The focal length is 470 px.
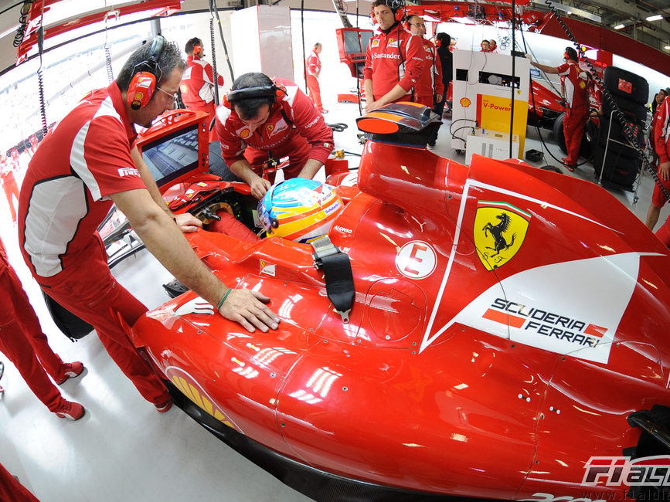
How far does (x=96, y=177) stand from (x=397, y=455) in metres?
1.45

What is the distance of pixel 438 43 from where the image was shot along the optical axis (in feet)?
16.3

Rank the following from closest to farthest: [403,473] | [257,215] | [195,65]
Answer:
1. [403,473]
2. [257,215]
3. [195,65]

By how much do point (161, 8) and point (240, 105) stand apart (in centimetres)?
199

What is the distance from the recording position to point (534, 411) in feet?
5.09

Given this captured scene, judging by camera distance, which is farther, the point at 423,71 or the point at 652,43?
the point at 423,71

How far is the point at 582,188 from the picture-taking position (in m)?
1.70

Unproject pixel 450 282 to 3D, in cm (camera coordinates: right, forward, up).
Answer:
(44, 180, -12)

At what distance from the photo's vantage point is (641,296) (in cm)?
156

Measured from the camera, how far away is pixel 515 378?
1.63 metres

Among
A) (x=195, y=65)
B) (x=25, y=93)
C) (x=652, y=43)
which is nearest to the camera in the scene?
(x=652, y=43)

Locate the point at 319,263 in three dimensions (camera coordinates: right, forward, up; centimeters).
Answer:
(-6, 200, -5)

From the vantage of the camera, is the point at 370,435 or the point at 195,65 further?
the point at 195,65

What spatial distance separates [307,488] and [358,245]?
1018 mm

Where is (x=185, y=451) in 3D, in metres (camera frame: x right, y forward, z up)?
(-0.74, 2.36, -0.99)

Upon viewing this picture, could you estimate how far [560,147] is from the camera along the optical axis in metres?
4.63

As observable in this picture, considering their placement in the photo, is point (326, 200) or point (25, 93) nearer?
point (326, 200)

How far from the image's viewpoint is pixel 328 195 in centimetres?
245

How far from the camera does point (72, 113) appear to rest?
1.86 m

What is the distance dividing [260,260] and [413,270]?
73cm

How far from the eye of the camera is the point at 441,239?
1848mm

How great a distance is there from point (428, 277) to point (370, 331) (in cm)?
31

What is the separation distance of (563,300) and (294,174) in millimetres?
2453
